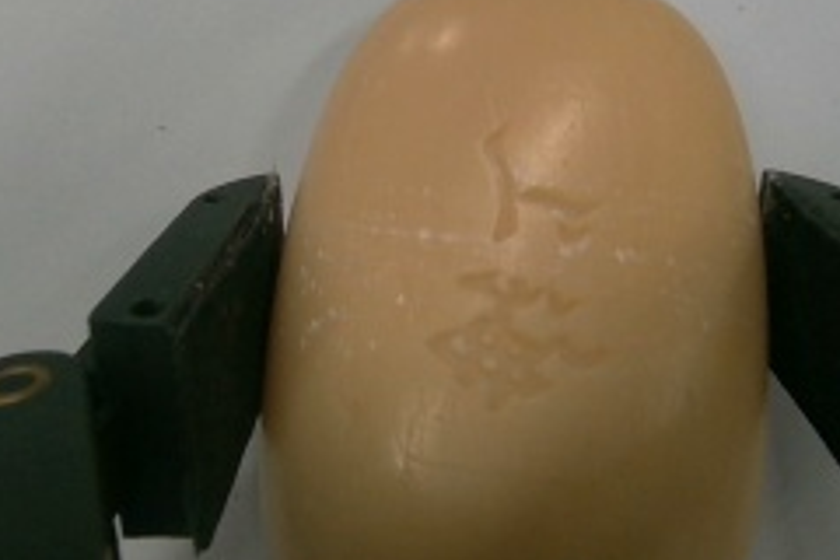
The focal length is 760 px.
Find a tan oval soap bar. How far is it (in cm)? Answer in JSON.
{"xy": [516, 362], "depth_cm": 7.1}
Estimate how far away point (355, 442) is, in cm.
7.1
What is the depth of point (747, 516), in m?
0.079
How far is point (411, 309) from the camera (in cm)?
7.4
